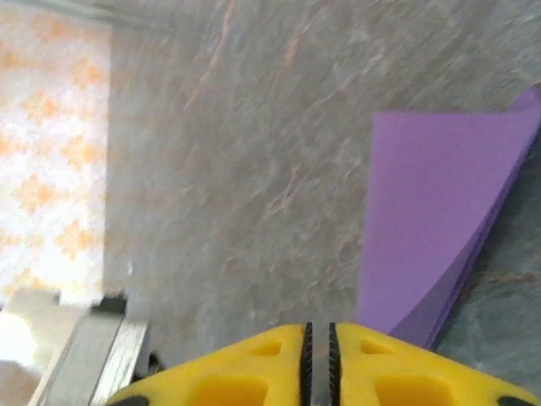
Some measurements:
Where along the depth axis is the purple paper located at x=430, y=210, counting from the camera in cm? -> 17.8
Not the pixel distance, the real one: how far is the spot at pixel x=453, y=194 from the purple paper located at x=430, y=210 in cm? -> 1.2
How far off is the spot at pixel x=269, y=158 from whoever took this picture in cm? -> 29.8
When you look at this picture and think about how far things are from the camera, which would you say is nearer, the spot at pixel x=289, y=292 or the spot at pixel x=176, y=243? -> spot at pixel x=289, y=292
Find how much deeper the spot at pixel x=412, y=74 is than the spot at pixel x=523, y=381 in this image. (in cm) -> 4.5
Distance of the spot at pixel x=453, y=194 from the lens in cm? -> 16.8
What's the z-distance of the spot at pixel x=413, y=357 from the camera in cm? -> 7.5
